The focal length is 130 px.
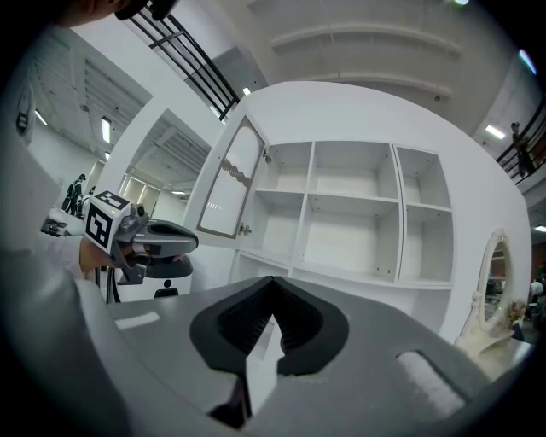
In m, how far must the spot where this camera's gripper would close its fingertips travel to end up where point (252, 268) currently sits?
0.673

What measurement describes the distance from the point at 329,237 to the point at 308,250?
14.1cm

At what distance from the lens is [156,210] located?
4.267m

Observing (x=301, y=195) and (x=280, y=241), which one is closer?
(x=301, y=195)

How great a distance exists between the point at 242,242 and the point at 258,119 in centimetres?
145.7

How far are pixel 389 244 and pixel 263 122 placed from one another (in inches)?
60.91

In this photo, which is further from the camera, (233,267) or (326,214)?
(326,214)

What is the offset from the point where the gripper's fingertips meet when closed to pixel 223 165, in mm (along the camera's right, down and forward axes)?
(-187, -249, 361)

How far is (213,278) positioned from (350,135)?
155.2cm

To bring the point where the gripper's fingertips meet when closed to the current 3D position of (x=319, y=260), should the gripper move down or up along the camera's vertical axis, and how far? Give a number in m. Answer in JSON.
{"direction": "down", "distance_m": 0.200}

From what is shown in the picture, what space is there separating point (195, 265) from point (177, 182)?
12.700 ft

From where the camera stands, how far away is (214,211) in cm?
46.0

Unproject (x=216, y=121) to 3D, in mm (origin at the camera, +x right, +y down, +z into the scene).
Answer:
(-790, -1292, 1461)

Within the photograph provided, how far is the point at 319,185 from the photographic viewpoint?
792 mm

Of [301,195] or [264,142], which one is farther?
[264,142]

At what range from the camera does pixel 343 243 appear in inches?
25.30

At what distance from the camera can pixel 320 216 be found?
733 millimetres

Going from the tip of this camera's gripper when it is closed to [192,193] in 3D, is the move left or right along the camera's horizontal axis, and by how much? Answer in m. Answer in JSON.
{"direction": "left", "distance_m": 0.260}

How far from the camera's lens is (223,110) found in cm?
171.9

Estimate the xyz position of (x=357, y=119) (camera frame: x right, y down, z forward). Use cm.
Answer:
(70.3, -81.1, 82.1)

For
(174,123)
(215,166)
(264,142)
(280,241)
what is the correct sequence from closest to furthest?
(215,166) → (264,142) → (280,241) → (174,123)

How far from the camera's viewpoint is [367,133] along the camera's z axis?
0.755 metres

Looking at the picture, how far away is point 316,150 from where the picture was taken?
67.4cm

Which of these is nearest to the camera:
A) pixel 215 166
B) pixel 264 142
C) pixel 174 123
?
pixel 215 166

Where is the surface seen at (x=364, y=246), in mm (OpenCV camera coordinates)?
(484, 165, 591)

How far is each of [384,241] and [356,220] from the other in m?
0.191

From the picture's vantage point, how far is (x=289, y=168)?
2.953 feet
